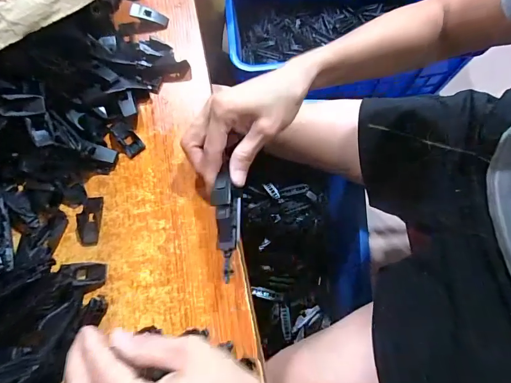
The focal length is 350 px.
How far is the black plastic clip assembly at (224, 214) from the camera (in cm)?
29.0
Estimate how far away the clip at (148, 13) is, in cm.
39.9
